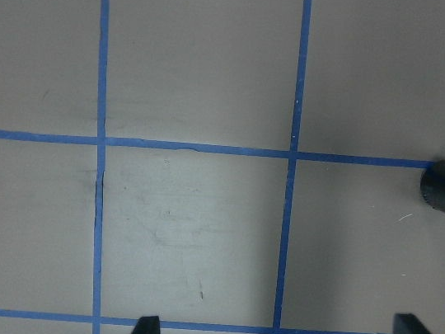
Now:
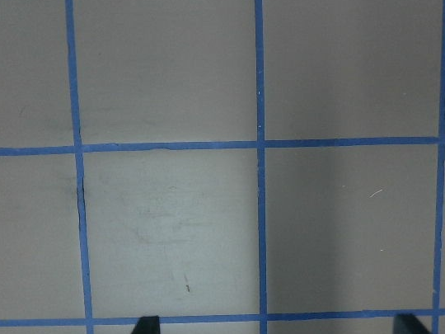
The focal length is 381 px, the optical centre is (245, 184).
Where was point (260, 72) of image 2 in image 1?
[301, 79]
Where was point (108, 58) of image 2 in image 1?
[142, 49]
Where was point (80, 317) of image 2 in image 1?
[87, 314]
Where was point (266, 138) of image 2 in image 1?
[299, 149]
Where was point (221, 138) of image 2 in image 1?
[252, 144]
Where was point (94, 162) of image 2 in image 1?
[117, 157]
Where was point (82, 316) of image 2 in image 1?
[90, 313]
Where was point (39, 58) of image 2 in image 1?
[68, 41]
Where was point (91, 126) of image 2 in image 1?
[117, 118]
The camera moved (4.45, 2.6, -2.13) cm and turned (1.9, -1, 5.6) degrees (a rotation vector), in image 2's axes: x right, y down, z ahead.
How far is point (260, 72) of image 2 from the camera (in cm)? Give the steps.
Match in image 1: (301, 79)
Lens distortion: small
Without the rotation = (301, 79) rotated by (-1.9, 1, -5.6) degrees = (297, 87)
Disparity in x = 297 - 260 = 37 px
Pixels from centre = 297 - 245 = 52 px
Depth = (focal length × move right - pixels from centre × move ahead) / disparity = (381 × 4.45 - 52 × (-2.13)) / 37 = (1695.45 - (-110.76)) / 37 = 1806.21 / 37 = 48.8 cm
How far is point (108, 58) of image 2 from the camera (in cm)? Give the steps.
Match in image 1: (142, 49)
Lens distortion: small
Without the rotation = (142, 49) rotated by (-1.9, 1, -5.6) degrees = (138, 74)
Disparity in x = 138 - 108 = 30 px
Pixels from centre = 138 - 245 = -107 px
Depth = (focal length × move right - pixels from centre × move ahead) / disparity = (381 × 4.45 - (-107) × (-2.13)) / 30 = (1695.45 - 227.91) / 30 = 1467.54 / 30 = 48.9 cm
